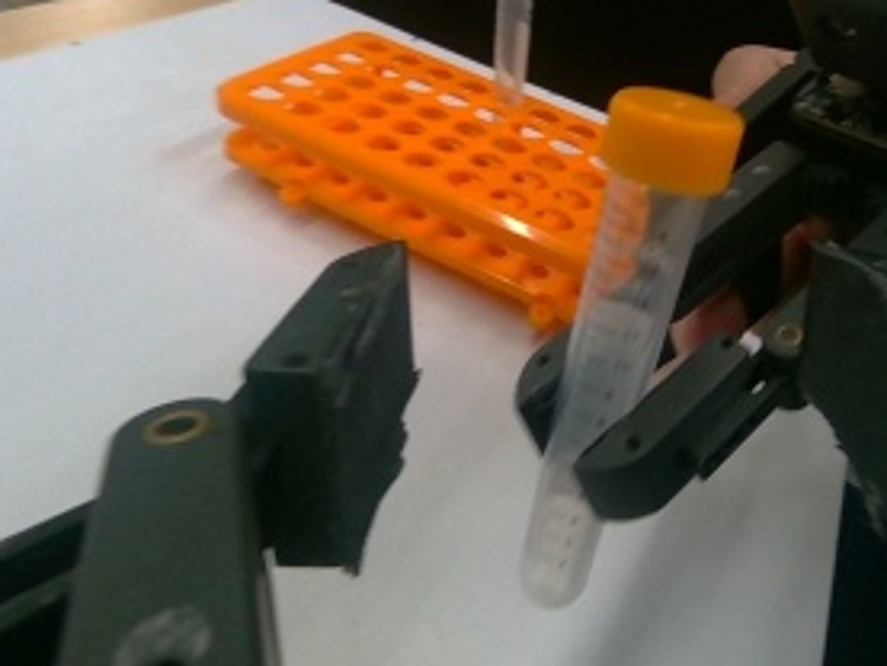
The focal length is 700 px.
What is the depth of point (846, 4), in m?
0.132
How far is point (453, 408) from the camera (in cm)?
27.5
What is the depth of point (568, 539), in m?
0.148
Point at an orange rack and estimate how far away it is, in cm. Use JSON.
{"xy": [379, 136], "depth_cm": 32.8}
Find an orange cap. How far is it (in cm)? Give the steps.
Position in the image: (670, 132)
Opposite edges: (605, 124), (736, 157)
Apparent size = √((736 − 605)² + (157 − 124)²) = 135 px
True size ≈ 2.0 cm
Depth = focal length × true size / apparent size = 700 × 2.0 / 135 = 10.4 cm
